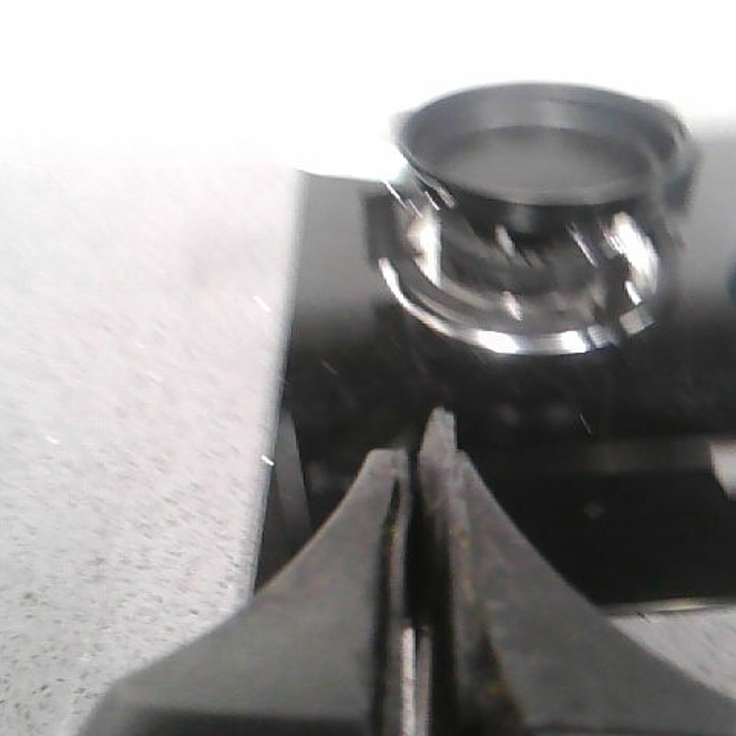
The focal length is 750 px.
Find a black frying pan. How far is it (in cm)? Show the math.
Pixel: (525, 154)
Edge pixels: (411, 166), (691, 147)
Size in pixels = √((691 - 411)² + (166 - 147)²) = 281 px
Actual size ≈ 15.4 cm
Distance from the camera = focal length × actual size / size in pixels = 750 × 15.4 / 281 = 41.1 cm
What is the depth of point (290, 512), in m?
0.333
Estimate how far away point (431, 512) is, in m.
0.111
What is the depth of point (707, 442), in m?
0.356
